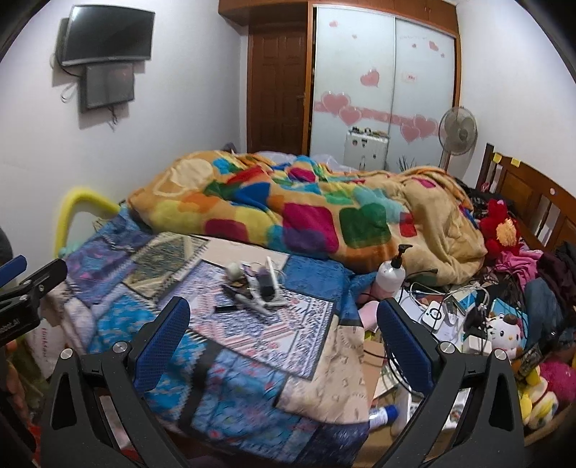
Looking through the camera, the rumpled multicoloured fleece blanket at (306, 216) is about 23.7 in away.
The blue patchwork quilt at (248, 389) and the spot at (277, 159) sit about 47.3 in from each other.
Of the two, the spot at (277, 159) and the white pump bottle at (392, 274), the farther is the spot at (277, 159).
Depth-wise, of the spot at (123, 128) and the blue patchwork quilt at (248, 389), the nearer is the blue patchwork quilt at (248, 389).
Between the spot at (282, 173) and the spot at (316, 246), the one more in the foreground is the spot at (316, 246).
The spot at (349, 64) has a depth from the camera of 61.3 in.
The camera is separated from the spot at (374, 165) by 66.0 in.
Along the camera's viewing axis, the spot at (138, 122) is 47.3 in out.
